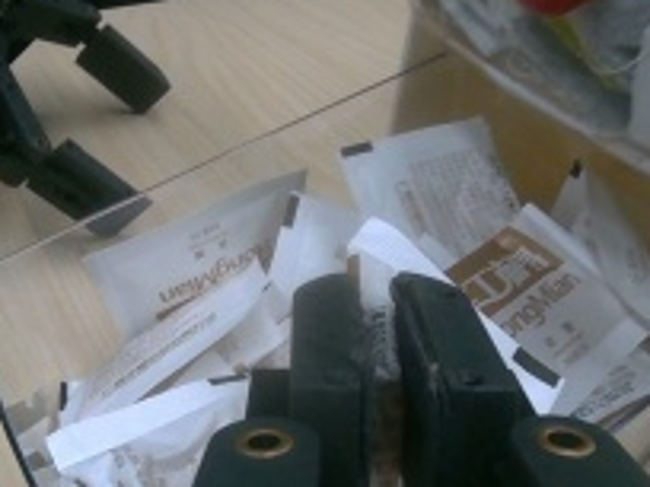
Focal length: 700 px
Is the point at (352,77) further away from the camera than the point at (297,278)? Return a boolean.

True

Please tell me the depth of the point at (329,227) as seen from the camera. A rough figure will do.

202 millimetres.

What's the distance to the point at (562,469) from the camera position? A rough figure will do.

65 millimetres.

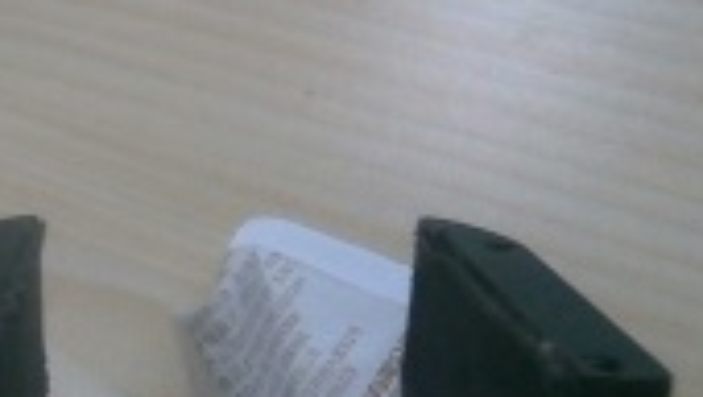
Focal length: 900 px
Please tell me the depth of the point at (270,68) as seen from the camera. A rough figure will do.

191 millimetres.

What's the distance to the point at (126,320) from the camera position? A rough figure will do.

146 millimetres.

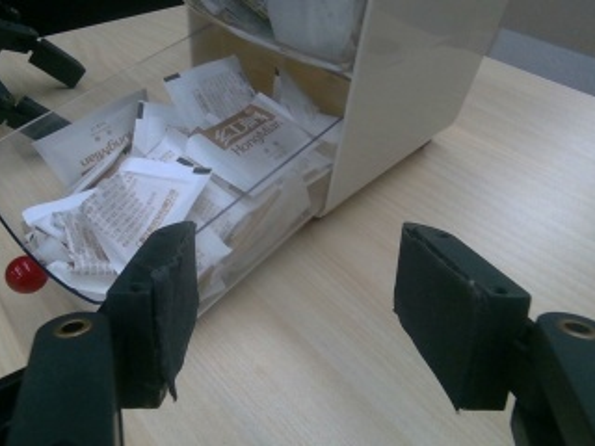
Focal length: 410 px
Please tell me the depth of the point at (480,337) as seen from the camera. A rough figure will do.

73 millimetres.

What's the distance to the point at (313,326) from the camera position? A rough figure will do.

206 millimetres.

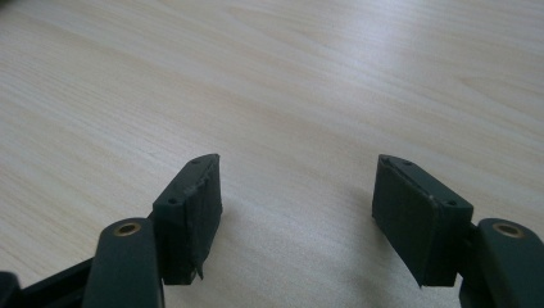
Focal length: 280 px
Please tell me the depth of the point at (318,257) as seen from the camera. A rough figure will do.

102 millimetres.

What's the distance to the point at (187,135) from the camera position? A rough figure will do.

130 millimetres.

